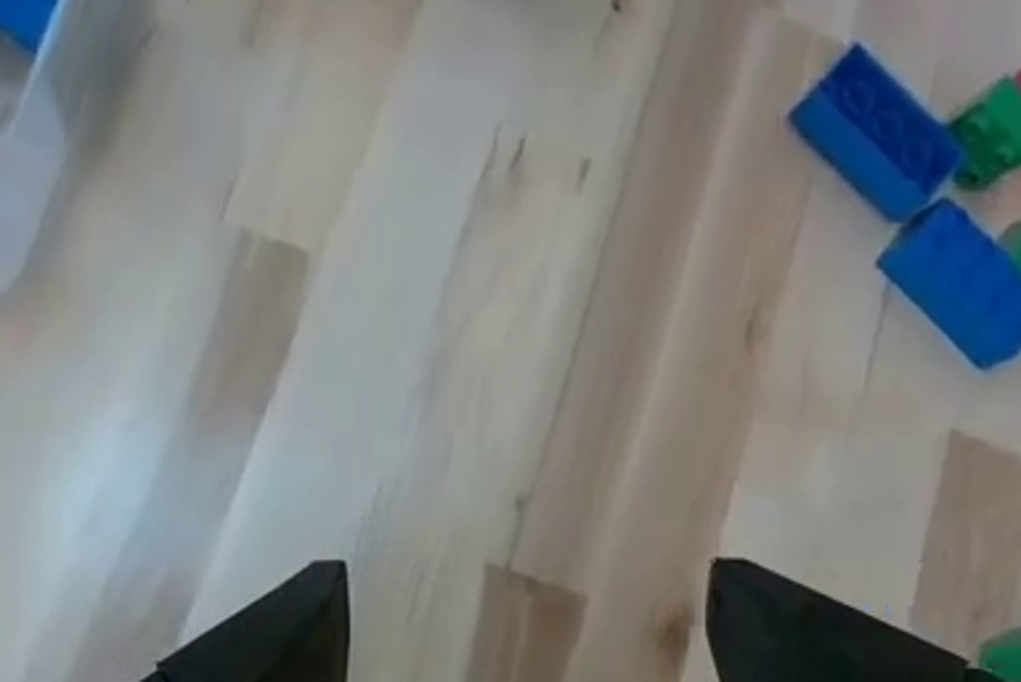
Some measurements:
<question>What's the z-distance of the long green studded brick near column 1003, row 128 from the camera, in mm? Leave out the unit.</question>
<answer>343</answer>
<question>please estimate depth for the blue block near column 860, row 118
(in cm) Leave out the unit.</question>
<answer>34.0</answer>
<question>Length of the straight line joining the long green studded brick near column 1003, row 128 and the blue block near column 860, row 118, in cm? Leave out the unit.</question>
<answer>6.0</answer>
